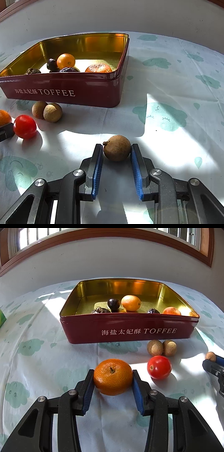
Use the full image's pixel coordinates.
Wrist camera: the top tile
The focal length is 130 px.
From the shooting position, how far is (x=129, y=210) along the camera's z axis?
0.09 meters

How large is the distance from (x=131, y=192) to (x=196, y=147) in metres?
0.09

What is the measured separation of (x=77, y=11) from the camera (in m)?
0.46

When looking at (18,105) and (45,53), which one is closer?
(18,105)

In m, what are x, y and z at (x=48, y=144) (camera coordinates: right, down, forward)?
(-0.075, 0.038, 0.134)

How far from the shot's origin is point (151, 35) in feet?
1.21

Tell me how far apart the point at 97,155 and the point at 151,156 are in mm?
58

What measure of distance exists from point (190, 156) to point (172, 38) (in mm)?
414

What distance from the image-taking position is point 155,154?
12.2 cm

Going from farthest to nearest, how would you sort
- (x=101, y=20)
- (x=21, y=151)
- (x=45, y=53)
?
1. (x=101, y=20)
2. (x=45, y=53)
3. (x=21, y=151)

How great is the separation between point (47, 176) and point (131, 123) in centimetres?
11.2

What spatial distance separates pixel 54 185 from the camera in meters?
0.07

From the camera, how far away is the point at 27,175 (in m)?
0.11

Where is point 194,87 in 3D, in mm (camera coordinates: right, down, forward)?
(146, -45, 194)

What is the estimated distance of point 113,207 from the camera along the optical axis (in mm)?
90

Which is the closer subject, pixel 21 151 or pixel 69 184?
pixel 69 184

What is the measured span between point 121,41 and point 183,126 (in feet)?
0.72

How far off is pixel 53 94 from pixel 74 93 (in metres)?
0.04

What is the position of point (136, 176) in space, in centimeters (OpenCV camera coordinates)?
(1.6, 4.2, 7.6)

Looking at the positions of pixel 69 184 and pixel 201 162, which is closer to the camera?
pixel 69 184

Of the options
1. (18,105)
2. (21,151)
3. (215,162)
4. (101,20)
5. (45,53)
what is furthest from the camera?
(101,20)

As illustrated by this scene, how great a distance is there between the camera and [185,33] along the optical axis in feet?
1.43

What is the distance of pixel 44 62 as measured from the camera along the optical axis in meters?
0.28
